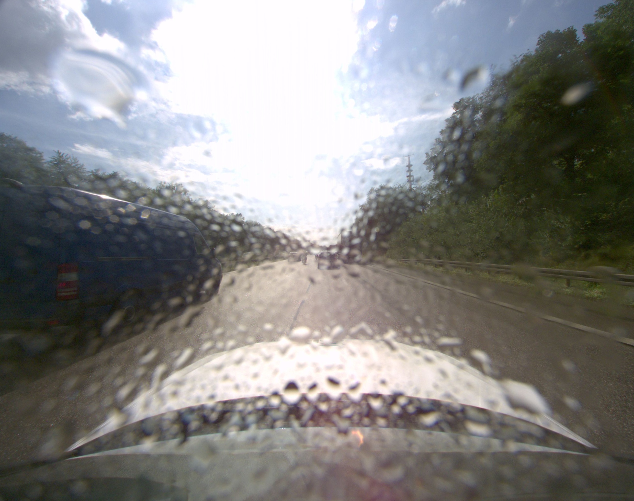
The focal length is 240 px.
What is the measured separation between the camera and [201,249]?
756 centimetres

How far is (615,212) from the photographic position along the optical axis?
10661 millimetres

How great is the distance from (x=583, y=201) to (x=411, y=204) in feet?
121

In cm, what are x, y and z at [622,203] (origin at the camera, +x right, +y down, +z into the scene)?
(1350, -203, 1065)

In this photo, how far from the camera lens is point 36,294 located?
3.22 m

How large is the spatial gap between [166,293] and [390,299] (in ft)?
20.4

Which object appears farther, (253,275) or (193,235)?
(253,275)

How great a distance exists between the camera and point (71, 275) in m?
3.66

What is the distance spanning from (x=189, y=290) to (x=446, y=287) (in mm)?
9168

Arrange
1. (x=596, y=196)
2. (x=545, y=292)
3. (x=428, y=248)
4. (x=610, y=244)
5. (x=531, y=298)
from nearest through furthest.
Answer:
(x=531, y=298) → (x=545, y=292) → (x=610, y=244) → (x=596, y=196) → (x=428, y=248)

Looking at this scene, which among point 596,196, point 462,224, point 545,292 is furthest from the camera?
point 462,224

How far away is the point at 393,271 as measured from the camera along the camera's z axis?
16794mm

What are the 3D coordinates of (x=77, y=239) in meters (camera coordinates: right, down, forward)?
(-3.91, -0.15, 3.81)

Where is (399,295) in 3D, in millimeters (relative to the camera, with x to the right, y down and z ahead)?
(2688, 1579, 8148)

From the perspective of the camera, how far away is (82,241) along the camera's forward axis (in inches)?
153

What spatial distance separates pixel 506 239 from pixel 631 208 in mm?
5365

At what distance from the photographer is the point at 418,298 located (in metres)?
7.28

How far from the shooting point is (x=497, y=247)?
1545 cm

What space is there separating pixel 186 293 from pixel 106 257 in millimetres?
2612

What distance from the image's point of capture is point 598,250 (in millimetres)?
10046

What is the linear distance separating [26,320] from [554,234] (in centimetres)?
1882

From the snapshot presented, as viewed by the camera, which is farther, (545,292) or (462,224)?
(462,224)

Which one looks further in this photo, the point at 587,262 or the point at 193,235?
the point at 587,262
